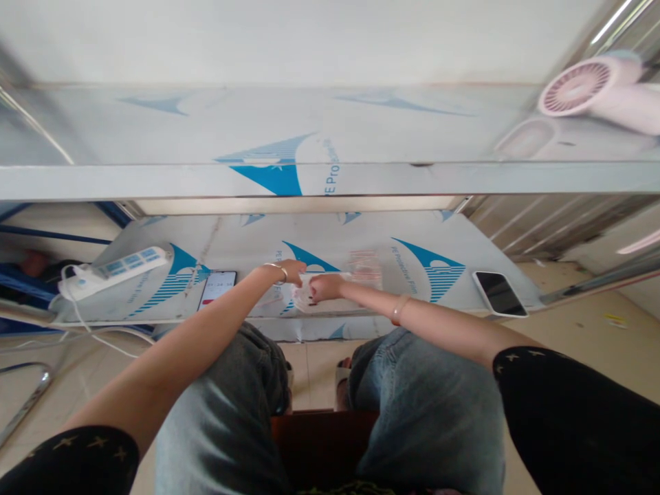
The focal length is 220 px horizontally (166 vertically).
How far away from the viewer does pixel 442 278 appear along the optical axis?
0.626 metres

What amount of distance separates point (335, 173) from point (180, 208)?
0.768m

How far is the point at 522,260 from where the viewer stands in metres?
1.452

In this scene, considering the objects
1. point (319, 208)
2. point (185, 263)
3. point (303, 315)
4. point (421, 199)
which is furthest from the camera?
point (421, 199)

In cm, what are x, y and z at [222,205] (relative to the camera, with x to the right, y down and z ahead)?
(-38.2, -19.8, 73.5)

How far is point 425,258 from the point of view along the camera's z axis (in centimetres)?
67.4

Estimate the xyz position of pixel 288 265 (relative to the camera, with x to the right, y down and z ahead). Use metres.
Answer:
(-0.083, 0.046, 0.424)

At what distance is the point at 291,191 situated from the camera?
6.75 inches

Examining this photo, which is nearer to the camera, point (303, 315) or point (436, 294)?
point (303, 315)

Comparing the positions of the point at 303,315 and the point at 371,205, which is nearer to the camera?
the point at 303,315

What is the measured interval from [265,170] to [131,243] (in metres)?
0.760

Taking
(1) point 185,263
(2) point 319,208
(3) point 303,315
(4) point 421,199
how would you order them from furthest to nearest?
(4) point 421,199 → (2) point 319,208 → (1) point 185,263 → (3) point 303,315

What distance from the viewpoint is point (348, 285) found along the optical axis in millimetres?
400

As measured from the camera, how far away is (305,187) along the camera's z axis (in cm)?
17.1

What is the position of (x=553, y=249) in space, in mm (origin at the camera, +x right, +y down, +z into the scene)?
(1266, 19, 1432)

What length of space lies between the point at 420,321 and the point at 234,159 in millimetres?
314

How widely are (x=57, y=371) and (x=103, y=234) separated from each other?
73.7 centimetres

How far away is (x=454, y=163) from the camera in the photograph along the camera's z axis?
0.560 feet

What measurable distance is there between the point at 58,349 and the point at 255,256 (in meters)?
0.945

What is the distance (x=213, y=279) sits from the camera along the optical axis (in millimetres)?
545

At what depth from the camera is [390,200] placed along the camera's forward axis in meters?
0.830

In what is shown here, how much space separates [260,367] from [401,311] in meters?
0.229
